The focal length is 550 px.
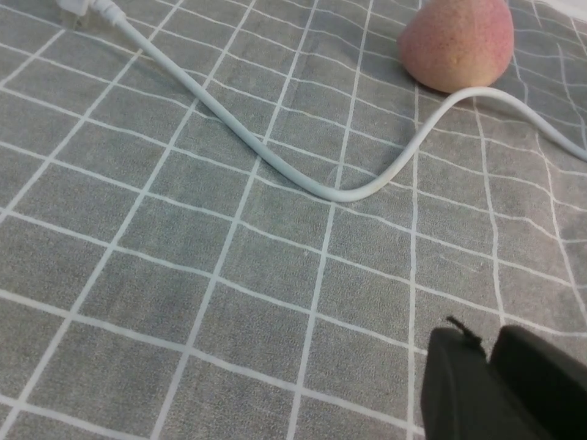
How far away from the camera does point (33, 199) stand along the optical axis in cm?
23.8

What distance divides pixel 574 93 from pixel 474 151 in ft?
0.577

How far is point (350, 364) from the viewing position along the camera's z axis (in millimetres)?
232

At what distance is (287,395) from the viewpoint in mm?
217

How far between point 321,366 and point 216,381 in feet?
0.145

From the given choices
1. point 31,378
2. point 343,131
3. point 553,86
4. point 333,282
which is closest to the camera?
point 31,378

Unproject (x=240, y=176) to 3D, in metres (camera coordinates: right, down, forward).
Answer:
(-0.028, -0.023, 0.295)

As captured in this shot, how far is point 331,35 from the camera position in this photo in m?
0.428

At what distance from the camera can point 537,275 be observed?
11.91 inches

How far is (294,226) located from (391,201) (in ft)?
0.214

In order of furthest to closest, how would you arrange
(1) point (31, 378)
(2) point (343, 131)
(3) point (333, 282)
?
(2) point (343, 131) → (3) point (333, 282) → (1) point (31, 378)

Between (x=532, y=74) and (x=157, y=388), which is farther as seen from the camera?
(x=532, y=74)

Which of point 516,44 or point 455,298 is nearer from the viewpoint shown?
point 455,298

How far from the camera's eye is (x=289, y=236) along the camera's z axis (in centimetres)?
27.0

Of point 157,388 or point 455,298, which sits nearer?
point 157,388

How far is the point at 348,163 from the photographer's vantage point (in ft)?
1.065

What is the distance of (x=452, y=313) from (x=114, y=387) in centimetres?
15.7

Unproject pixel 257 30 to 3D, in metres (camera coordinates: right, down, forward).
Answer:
(-0.027, -0.141, 0.412)

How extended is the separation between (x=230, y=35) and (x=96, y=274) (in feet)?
0.772

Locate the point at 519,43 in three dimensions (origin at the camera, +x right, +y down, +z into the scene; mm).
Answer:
(208, -163, 527)

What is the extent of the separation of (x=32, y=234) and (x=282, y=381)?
120 mm

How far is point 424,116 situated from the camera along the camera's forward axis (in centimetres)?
38.0

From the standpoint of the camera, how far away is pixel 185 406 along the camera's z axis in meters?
0.201
